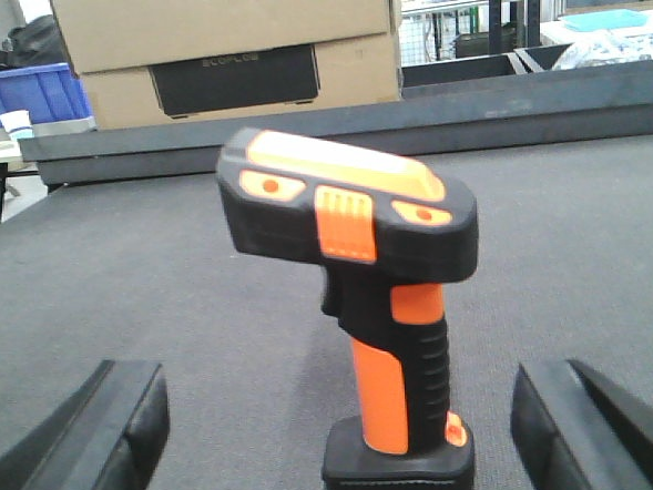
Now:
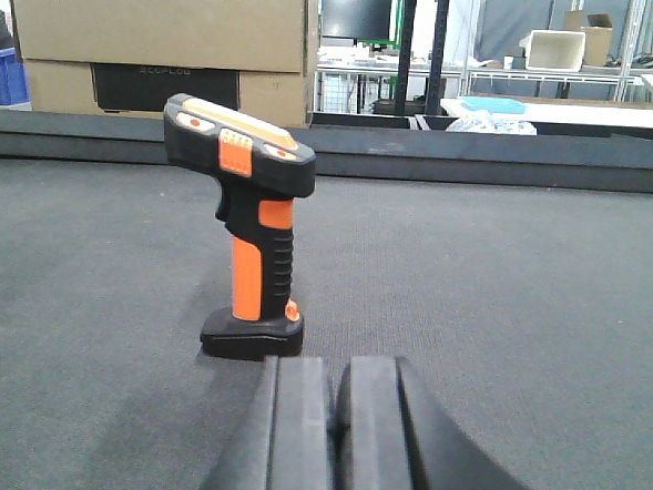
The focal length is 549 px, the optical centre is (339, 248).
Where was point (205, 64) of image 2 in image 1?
[273, 44]
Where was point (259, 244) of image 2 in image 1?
[397, 351]
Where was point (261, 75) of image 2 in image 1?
[340, 44]
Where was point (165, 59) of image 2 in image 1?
[228, 46]
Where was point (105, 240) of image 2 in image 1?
[187, 291]
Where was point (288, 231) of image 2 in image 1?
[439, 324]
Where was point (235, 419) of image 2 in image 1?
out of view
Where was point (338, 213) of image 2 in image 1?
hidden
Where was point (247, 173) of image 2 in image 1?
[370, 257]
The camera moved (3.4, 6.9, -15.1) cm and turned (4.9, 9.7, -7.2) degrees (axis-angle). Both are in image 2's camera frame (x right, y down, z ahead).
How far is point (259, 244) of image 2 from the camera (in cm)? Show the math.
Match in image 1: (397, 351)
Lens distortion: small
Without the rotation = (397, 351) rotated by (-4.9, -9.7, 7.2) degrees = (288, 401)
Shift in y = 401 - 244 = 157 px
Pixels from centre = 401 - 248 = 153 px
Depth = (focal length * move down - pixels from centre * move ahead) / shift = (549 * 6.9 - 153 * (-15.1)) / 157 = (3788.1 - (-2310.3)) / 157 = 6098.4 / 157 = 38.8 cm
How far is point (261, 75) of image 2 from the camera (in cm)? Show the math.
Match in image 1: (340, 44)
Lens distortion: small
Without the rotation = (340, 44) rotated by (-4.9, -9.7, 7.2) degrees = (270, 90)
Shift in y = 90 - 75 = 15 px
Pixels from centre = 90 - 248 = -158 px
Depth = (focal length * move down - pixels from centre * move ahead) / shift = (549 * 6.9 - (-158) * (-15.1)) / 15 = (3788.1 - 2385.8) / 15 = 1402.3 / 15 = 93.5 cm
